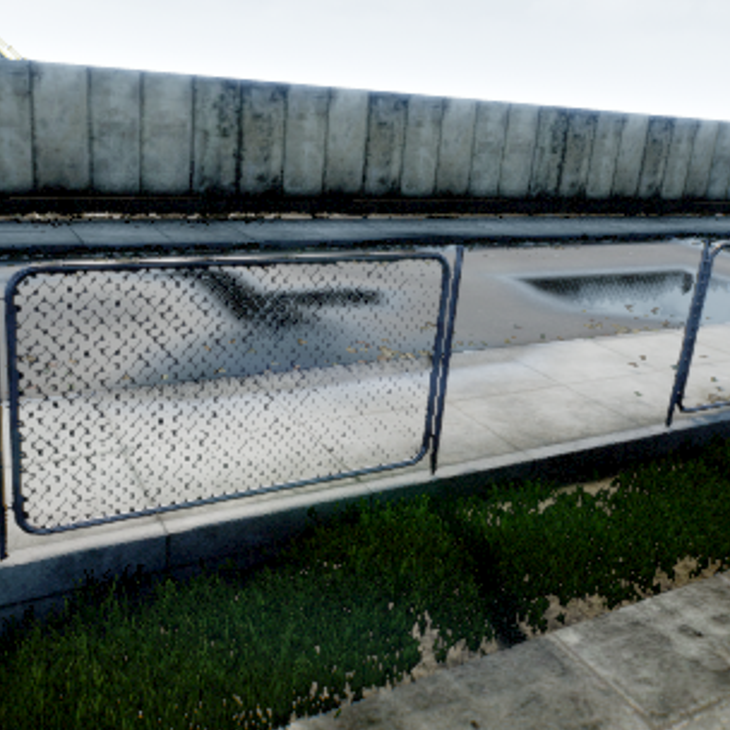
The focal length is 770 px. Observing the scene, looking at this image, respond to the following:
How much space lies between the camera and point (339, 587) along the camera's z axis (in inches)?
229

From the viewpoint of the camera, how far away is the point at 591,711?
483 centimetres

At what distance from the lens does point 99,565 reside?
594 cm

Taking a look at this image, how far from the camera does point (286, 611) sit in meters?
5.54

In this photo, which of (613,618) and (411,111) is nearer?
(613,618)

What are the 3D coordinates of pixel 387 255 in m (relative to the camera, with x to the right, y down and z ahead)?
(0.19, -0.93, 6.35)

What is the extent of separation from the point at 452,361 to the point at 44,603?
624cm

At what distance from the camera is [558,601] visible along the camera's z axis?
241 inches

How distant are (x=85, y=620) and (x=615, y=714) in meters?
3.54

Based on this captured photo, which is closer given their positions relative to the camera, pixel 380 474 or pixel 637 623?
pixel 637 623

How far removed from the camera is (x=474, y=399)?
934cm

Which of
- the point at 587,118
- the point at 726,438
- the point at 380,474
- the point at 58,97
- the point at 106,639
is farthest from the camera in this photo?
the point at 587,118

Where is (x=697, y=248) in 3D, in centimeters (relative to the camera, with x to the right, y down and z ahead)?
(975, -351, 2250)

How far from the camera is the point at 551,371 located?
417 inches

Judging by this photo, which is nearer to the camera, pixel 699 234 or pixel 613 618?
pixel 613 618

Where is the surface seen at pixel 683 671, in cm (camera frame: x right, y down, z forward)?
(209, 198, 525)

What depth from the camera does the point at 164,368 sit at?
9.92 meters

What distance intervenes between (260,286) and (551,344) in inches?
215

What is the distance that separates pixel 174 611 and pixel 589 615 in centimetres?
308

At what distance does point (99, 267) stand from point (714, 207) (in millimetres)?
28505

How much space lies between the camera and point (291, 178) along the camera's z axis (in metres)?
20.1

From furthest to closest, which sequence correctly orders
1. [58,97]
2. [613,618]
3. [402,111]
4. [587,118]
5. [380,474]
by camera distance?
[587,118] → [402,111] → [58,97] → [380,474] → [613,618]

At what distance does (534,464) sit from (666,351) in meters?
5.00
